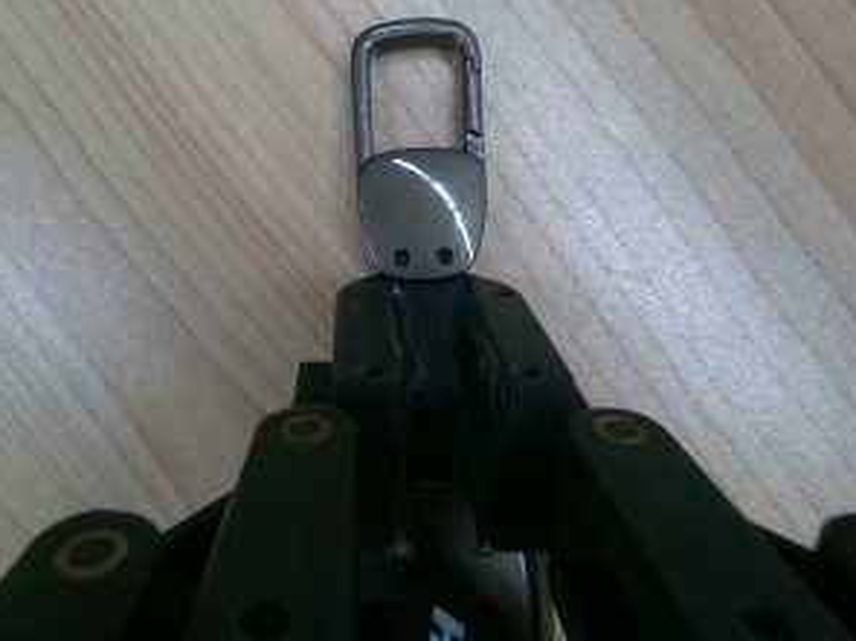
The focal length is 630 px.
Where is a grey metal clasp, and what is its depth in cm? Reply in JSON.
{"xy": [419, 184], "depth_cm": 8.4}
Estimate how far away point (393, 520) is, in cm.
7.7
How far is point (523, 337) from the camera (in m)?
0.078
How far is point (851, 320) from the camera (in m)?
0.108
